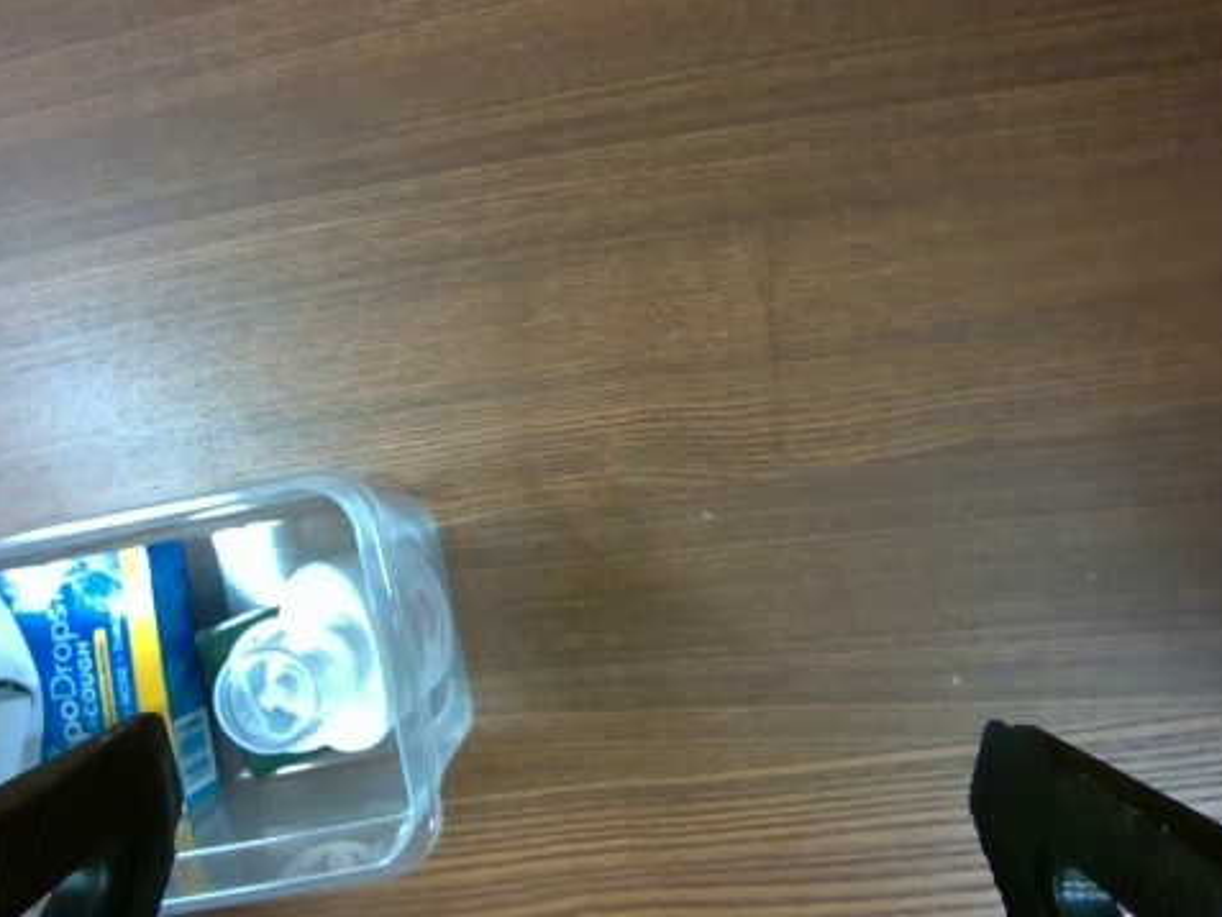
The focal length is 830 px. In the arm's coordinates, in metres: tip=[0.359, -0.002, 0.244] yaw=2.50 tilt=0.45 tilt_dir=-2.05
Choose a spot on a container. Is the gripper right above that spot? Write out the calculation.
Container: pixel (316, 823)
Spot straight below the gripper: (647, 547)
Error right in the picture: about -0.145 m
Error up in the picture: about -0.125 m
Picture right, in the arm's axes = (cos(yaw), sin(yaw)) = (cos(2.50), sin(2.50)) = (-0.801, 0.598)
Picture up, in the arm's axes = (-sin(yaw), cos(yaw)) = (-0.598, -0.801)
Move = error right * picture right + error up * picture up = -0.145 * (-0.801, 0.598) + (-0.125) * (-0.598, -0.801) = (0.191, 0.013) m
Target = tip + move = (0.359, -0.002) + (0.191, 0.013) = (0.550, 0.011) m
Distance to move = sqrt(0.191^2 + 0.013^2) = 0.191 m
Lined up (within 0.02 m)? 0.191 >= 0.02, so no
